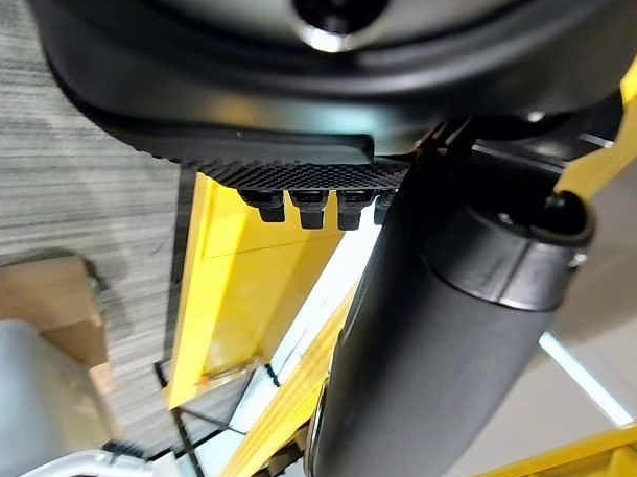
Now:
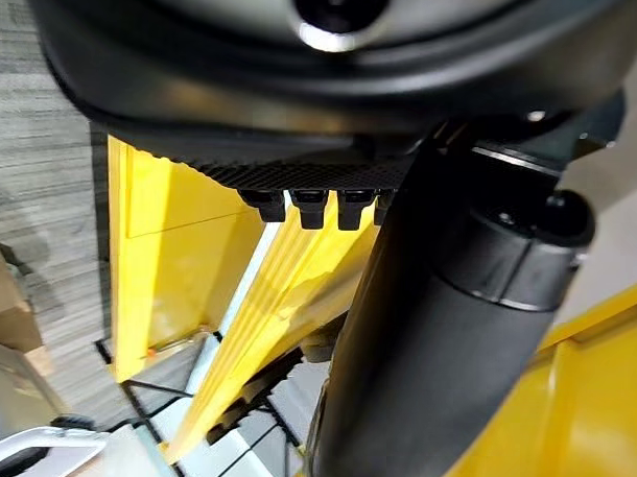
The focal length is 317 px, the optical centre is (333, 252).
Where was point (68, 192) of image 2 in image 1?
[153, 212]
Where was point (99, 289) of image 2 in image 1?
[166, 311]
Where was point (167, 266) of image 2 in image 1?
[233, 291]
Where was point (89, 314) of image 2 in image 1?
[153, 335]
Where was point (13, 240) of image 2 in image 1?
[97, 255]
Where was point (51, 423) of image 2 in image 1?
[102, 447]
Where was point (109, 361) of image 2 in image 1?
[164, 385]
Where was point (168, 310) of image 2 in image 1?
[226, 337]
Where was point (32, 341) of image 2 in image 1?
[98, 357]
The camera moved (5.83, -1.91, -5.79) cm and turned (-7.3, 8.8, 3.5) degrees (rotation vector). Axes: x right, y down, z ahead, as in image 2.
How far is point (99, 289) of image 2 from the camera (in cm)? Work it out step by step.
Match in image 1: (166, 311)
Lens distortion: small
With the camera's turn undone = (166, 311) rotated by (7.3, -8.8, -3.5) degrees = (105, 286)
Disparity in x = 105 - 99 = 6 px, too small to triangulate
Depth by eye ≈ 102.0 cm
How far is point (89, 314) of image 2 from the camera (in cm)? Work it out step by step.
Match in image 1: (153, 335)
Lens distortion: small
With the camera's turn undone = (153, 335) rotated by (7.3, -8.8, -3.5) degrees = (93, 312)
Disparity in x = 93 - 89 = 4 px, too small to triangulate
Depth by eye ≈ 107.1 cm
